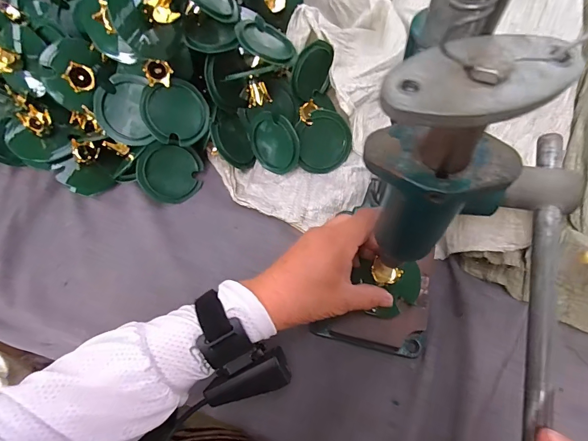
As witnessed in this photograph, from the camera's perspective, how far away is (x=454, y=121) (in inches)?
4.80

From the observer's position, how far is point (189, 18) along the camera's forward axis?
42.5 centimetres

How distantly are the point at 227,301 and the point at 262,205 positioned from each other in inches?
7.03

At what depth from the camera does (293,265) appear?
28.5 centimetres

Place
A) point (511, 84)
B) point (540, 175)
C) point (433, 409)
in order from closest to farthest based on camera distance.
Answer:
point (511, 84) < point (540, 175) < point (433, 409)

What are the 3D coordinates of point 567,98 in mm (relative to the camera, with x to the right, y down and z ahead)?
(302, -134, 380)

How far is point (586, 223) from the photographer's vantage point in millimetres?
319

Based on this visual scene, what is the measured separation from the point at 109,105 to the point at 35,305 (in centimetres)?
24.7

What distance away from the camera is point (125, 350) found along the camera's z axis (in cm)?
25.3

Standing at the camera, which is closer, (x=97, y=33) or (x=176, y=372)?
(x=176, y=372)

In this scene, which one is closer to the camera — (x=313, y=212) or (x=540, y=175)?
(x=540, y=175)

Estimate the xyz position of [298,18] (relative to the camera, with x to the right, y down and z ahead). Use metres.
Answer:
(0.007, -0.253, 0.449)

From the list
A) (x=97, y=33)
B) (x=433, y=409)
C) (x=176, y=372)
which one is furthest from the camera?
(x=97, y=33)

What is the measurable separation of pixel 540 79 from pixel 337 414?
0.333 m

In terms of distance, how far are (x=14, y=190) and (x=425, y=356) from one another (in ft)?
1.800

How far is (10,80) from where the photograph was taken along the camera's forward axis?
0.449 meters

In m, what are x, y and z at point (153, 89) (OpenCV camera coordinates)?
(-0.152, -0.142, 0.396)

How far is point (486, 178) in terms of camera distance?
165 millimetres

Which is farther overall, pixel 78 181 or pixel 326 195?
pixel 78 181

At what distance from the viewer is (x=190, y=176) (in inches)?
17.70

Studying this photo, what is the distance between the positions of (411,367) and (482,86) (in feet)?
1.000

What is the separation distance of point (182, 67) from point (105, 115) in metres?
0.101

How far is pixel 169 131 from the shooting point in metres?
0.412
